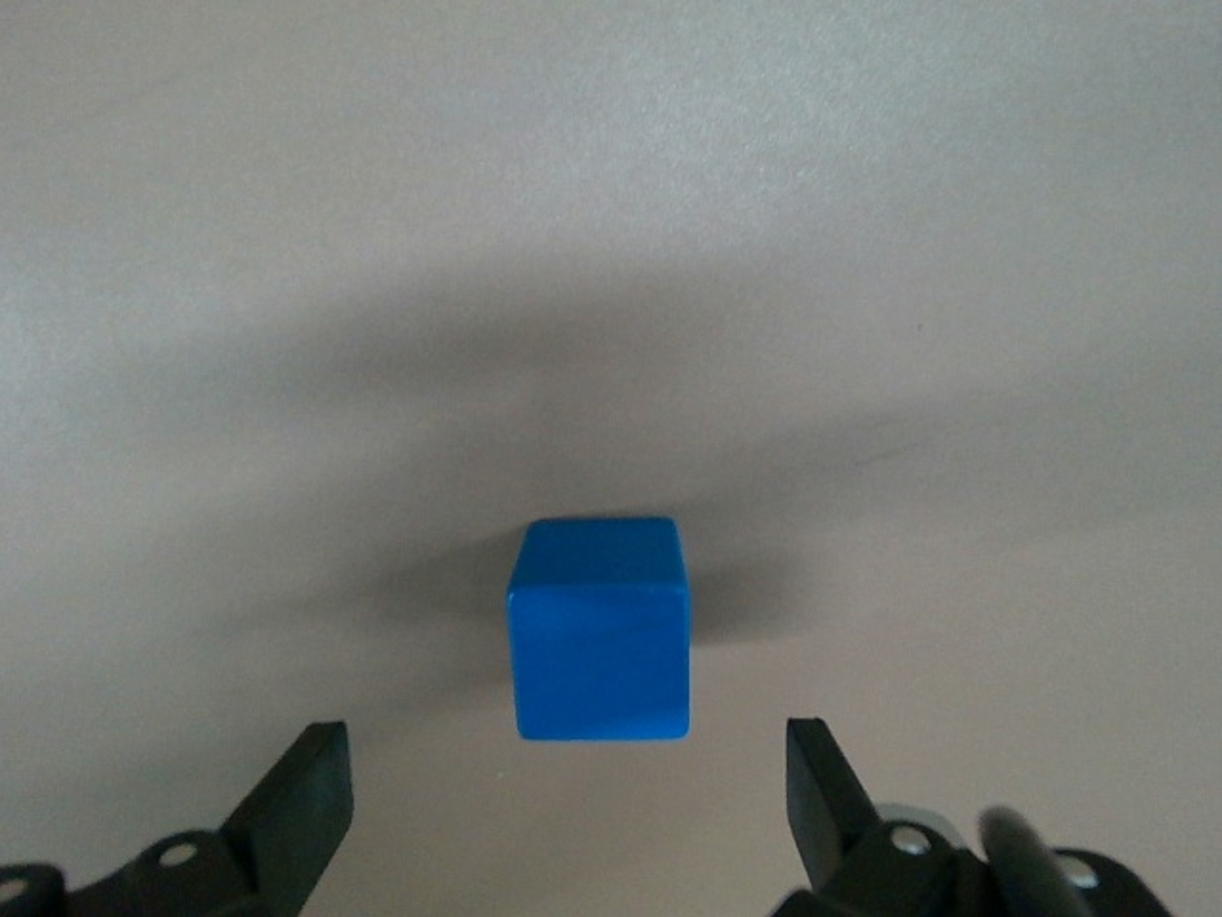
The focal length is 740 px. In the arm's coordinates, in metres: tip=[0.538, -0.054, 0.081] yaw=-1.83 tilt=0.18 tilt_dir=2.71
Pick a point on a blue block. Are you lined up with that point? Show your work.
Blue block: pixel (600, 629)
Spot straight below the gripper: (578, 642)
Error right in the image ≈ 0.005 m
Error up in the image ≈ 0.004 m
Image right, in the arm's axes = (cos(yaw), sin(yaw)) = (cos(-1.83), sin(-1.83)) = (-0.256, -0.967)
Image up, in the arm's axes = (-sin(yaw), cos(yaw)) = (0.967, -0.256)
Move = error right × image right + error up × image up = 0.005 × (-0.256, -0.967) + 0.004 × (0.967, -0.256) = (0.003, -0.006) m
New position = tip + move = (0.538, -0.054) + (0.003, -0.006) = (0.541, -0.060) m
Distance to move = √(0.003² + (-0.006)²) = 0.007 m
Lined up (within 0.02 m)? 0.007 < 0.02, so yes
